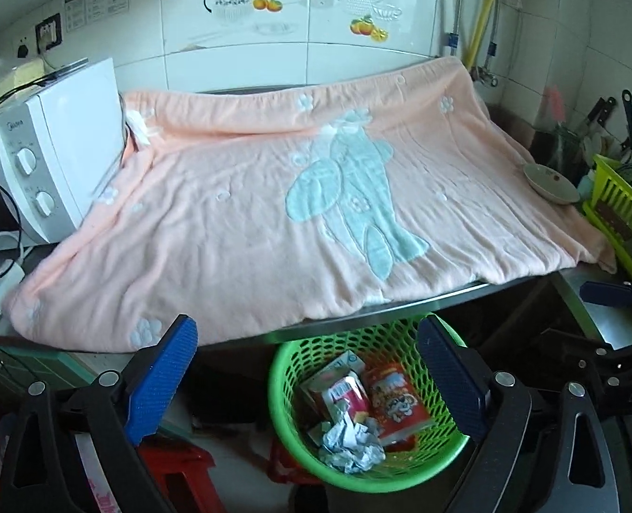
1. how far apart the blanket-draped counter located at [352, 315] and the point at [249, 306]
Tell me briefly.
About 0.113 m, straight-line.
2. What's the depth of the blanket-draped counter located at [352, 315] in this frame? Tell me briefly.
The camera is 0.319 m from the blanket-draped counter located at [352, 315].
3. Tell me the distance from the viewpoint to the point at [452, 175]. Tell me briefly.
Maybe 0.561 m.
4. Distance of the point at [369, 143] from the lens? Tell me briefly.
The camera is 0.638 m from the point at [369, 143].
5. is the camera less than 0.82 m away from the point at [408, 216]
Yes.
